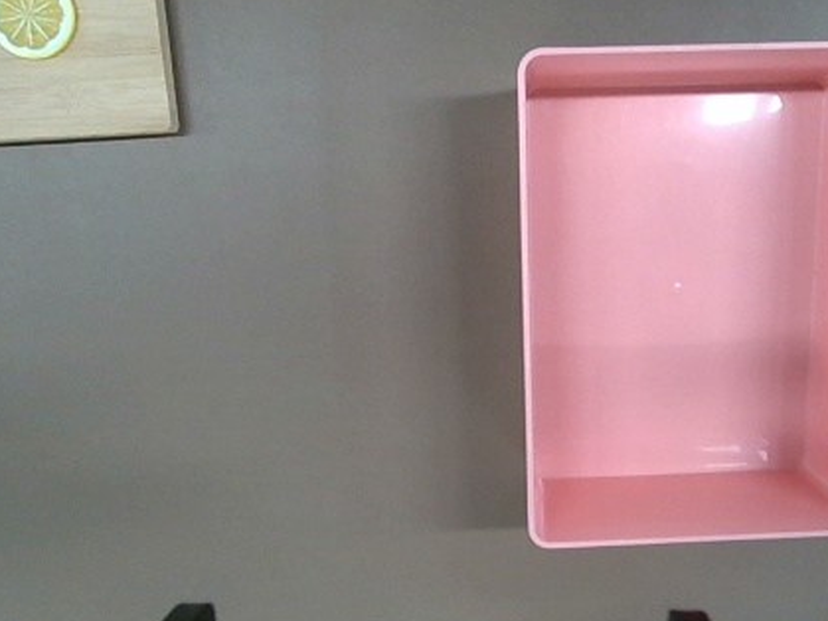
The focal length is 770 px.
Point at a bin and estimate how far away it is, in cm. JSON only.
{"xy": [700, 283], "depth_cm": 58.4}
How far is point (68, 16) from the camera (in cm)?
51.9
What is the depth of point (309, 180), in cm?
56.1
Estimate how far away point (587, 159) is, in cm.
56.3
